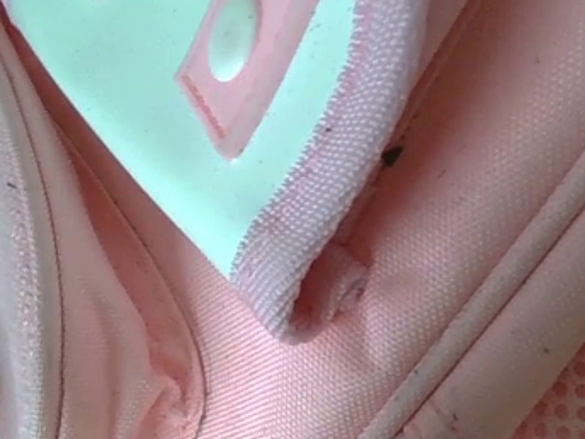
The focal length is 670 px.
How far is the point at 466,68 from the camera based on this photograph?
0.277 ft

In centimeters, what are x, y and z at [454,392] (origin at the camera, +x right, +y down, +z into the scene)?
(2.2, 2.3, 8.6)

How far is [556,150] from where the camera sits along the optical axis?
7.8 cm

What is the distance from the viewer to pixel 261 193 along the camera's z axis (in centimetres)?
9.5

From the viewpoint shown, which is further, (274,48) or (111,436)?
(111,436)

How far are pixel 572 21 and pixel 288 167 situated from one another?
0.130 feet

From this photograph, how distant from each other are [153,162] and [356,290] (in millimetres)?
44

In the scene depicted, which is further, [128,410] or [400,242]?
[128,410]

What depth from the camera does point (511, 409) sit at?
3.28 inches

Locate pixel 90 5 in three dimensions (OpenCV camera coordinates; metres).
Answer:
(-0.038, -0.040, 0.135)

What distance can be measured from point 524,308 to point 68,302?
94mm

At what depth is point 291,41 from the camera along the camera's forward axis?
92 mm

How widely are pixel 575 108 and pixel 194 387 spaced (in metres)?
0.092

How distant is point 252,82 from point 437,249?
3.6cm

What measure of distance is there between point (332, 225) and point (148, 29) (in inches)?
2.18

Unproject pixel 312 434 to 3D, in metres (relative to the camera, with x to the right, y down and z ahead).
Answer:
(0.003, 0.033, 0.099)

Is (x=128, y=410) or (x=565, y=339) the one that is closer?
(x=565, y=339)

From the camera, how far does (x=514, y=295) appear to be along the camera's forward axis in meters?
0.082

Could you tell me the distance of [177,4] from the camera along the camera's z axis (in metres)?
0.114

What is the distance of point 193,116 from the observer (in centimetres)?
10.9

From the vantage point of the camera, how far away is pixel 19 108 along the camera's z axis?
0.525 feet
